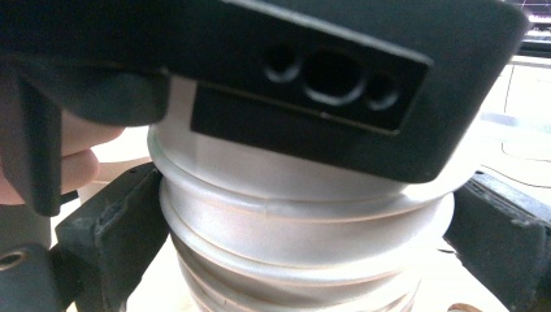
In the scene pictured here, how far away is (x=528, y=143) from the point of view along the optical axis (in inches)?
53.52

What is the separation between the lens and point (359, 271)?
66 millimetres

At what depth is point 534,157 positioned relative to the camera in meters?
1.72

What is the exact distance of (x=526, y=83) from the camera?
4.573 feet

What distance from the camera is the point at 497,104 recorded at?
147.9 centimetres

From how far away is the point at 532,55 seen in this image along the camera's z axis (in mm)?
766

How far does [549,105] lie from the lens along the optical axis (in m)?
1.38
